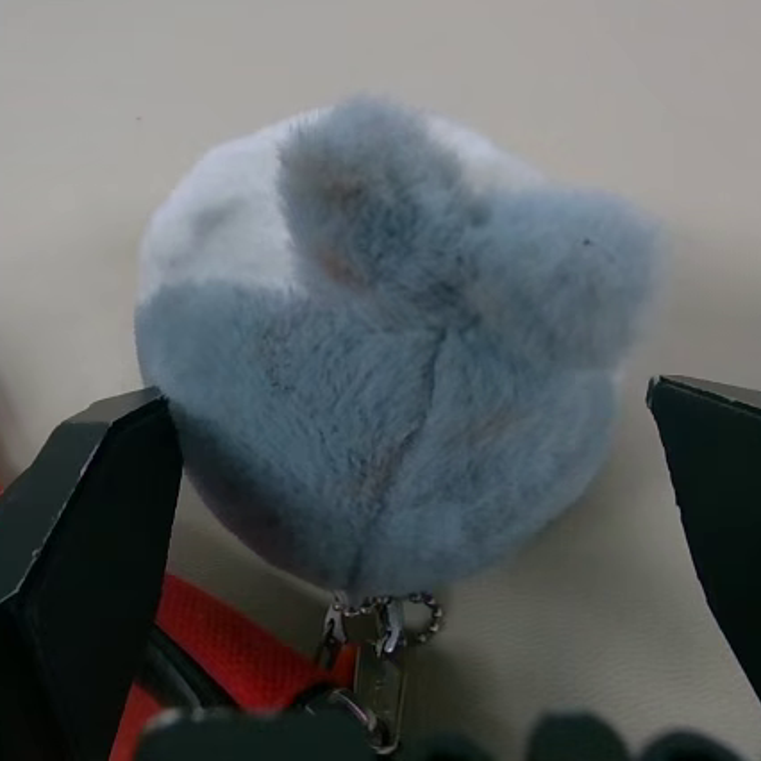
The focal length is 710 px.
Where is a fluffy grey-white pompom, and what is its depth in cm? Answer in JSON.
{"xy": [383, 351], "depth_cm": 7.8}
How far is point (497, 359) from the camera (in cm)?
7.6
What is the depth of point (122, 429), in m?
0.080
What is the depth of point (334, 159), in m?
0.069
